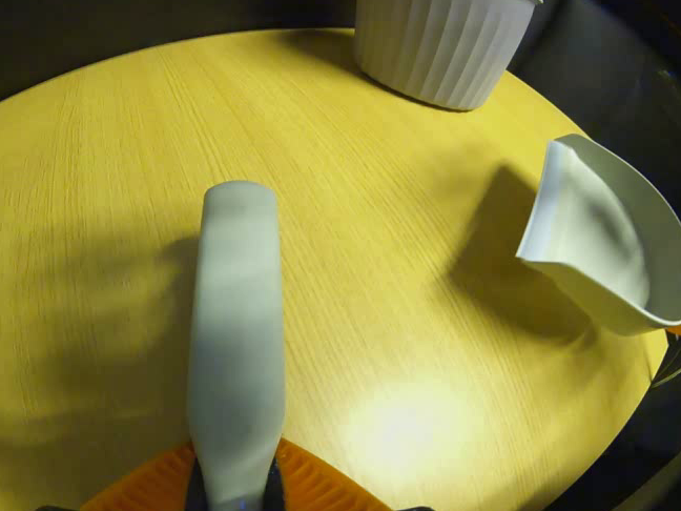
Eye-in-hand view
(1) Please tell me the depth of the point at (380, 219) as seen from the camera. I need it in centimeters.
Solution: approximately 19.6 cm
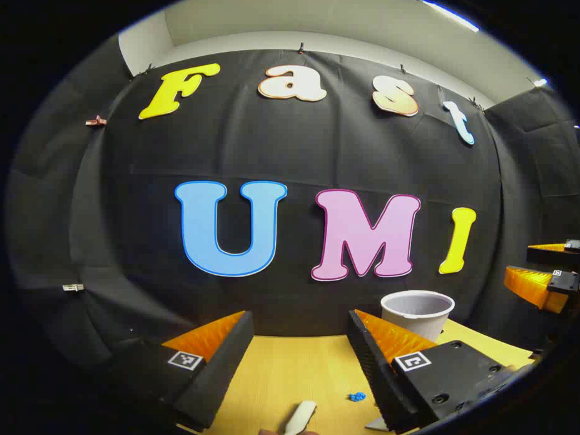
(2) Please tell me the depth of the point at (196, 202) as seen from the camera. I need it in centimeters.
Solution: approximately 49.2 cm
